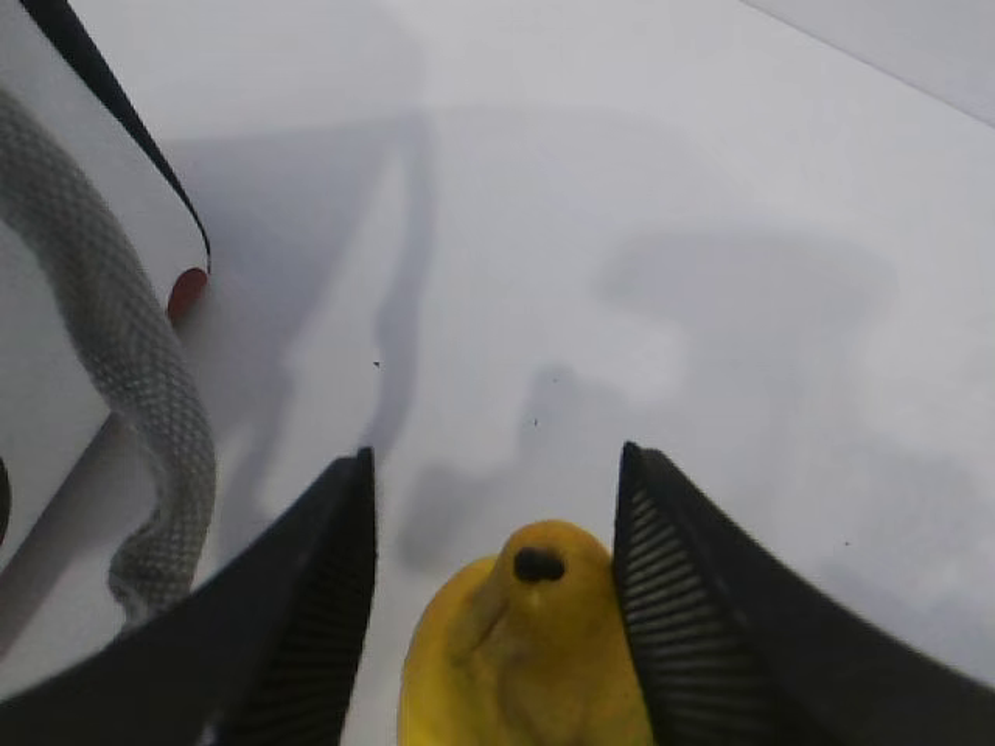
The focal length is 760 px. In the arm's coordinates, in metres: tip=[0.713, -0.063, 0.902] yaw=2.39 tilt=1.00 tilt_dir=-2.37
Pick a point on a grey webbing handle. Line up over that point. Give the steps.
Grey webbing handle: at (115, 322)
Where the gripper would land: (462, 645)
Gap right in the picture ≈ -0.065 m
Gap up in the picture ≈ 0.032 m
Picture right, in the arm's axes = (cos(yaw), sin(yaw)) = (cos(2.39), sin(2.39)) = (-0.731, 0.683)
Picture up, in the arm's axes = (-sin(yaw), cos(yaw)) = (-0.683, -0.731)
Move = gap right × picture right + gap up × picture up = -0.065 × (-0.731, 0.683) + 0.032 × (-0.683, -0.731) = (0.026, -0.068) m
New position = tip + move = (0.713, -0.063) + (0.026, -0.068) = (0.739, -0.131) m
Length of the move = √(0.026² + (-0.068)²) = 0.073 m
Lined up already (within 0.02 m)? 0.073 ≥ 0.02, so no
